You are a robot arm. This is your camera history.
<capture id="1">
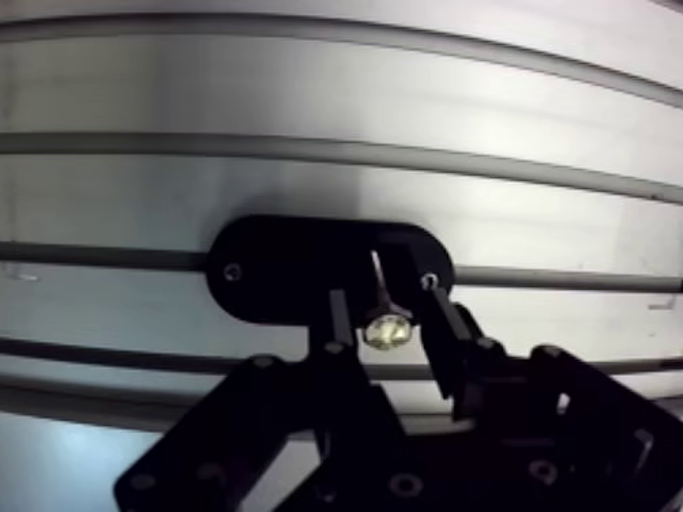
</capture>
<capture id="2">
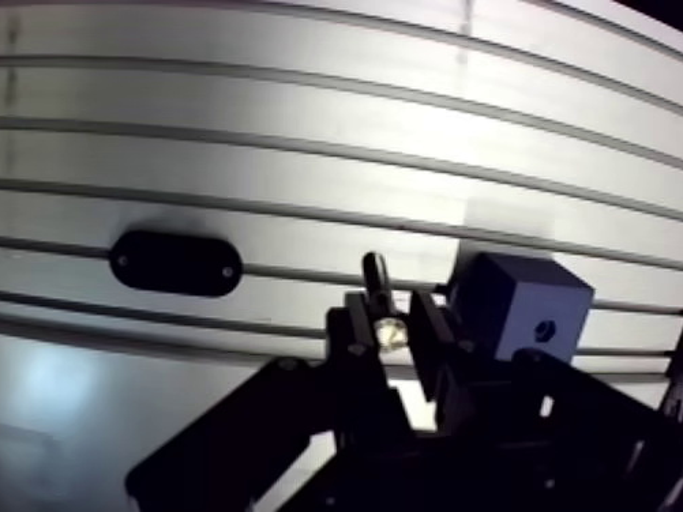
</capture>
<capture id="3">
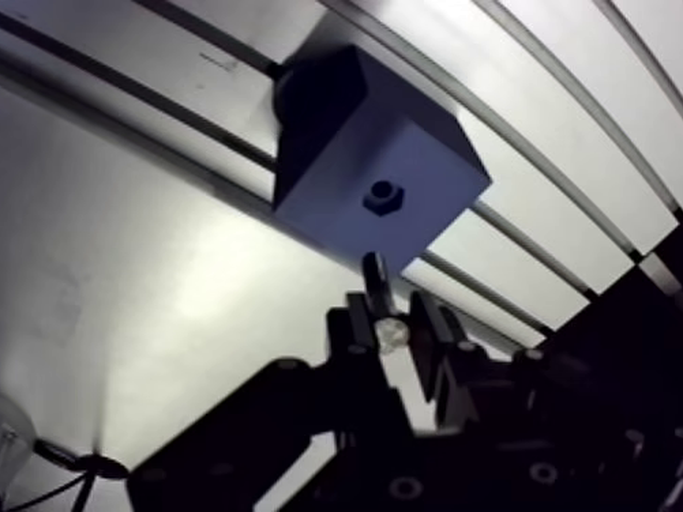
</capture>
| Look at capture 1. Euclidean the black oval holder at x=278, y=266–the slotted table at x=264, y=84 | 2.9 inches |
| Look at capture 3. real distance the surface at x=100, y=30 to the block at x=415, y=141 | 6.9 inches |
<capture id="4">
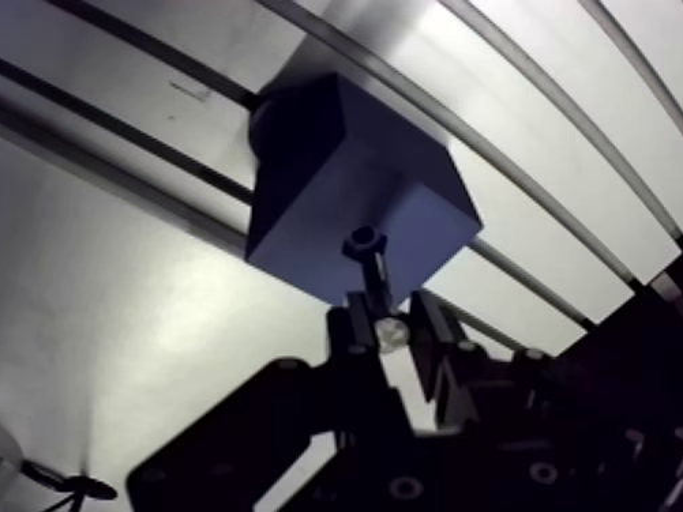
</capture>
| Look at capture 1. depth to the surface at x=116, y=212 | 8.1 inches |
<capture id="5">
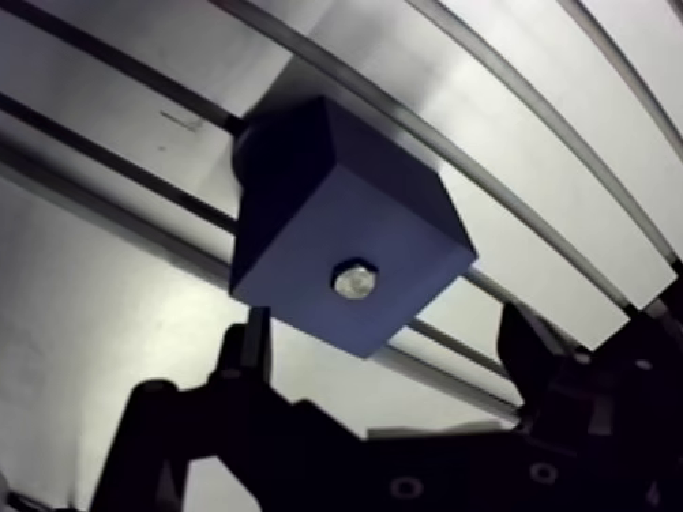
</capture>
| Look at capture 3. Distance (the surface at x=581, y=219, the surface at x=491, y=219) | 2.7 inches |
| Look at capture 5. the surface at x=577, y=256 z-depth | 12.6 inches |
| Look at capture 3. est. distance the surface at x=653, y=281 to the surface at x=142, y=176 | 80.5 inches |
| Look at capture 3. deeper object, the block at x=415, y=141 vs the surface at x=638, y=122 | the surface at x=638, y=122 |
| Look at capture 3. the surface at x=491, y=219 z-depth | 13.6 inches |
